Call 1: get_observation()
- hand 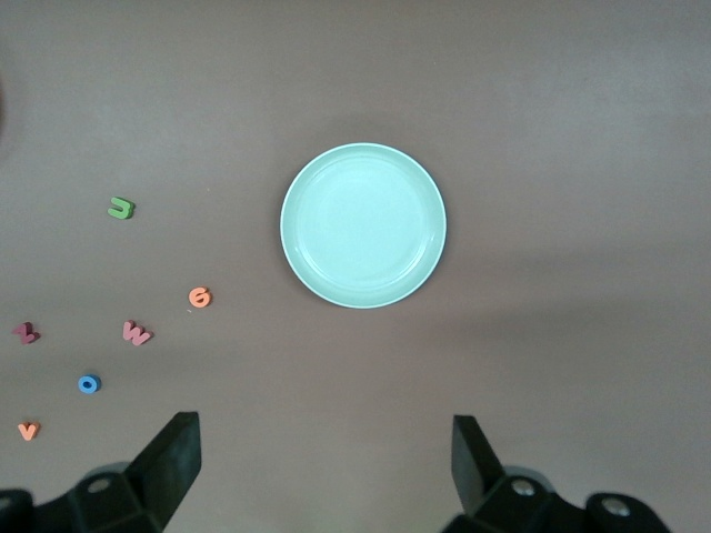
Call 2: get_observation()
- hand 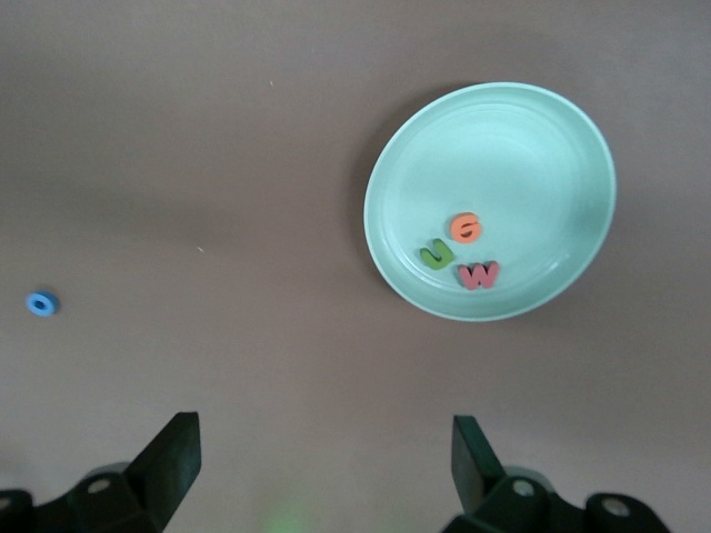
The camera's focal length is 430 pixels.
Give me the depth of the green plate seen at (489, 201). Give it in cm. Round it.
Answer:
around 36 cm
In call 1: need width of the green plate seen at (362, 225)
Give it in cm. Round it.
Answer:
around 20 cm
